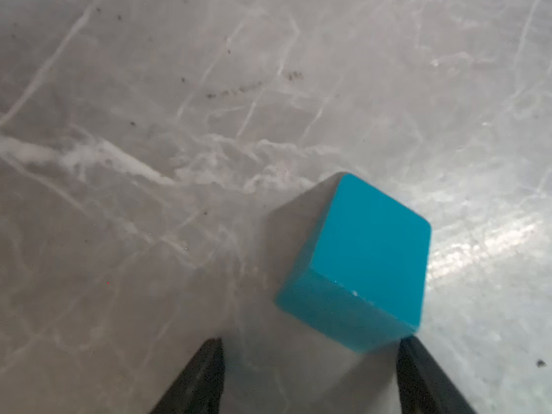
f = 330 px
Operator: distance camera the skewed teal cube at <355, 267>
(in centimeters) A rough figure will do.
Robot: 8 cm
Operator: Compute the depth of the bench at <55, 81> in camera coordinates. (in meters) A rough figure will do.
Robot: 0.10 m
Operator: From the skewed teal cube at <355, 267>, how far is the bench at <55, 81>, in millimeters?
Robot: 93 mm
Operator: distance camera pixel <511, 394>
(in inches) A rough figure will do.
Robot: 4 in
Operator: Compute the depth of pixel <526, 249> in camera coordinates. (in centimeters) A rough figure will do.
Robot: 9 cm
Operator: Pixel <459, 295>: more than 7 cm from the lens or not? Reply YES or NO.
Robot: YES
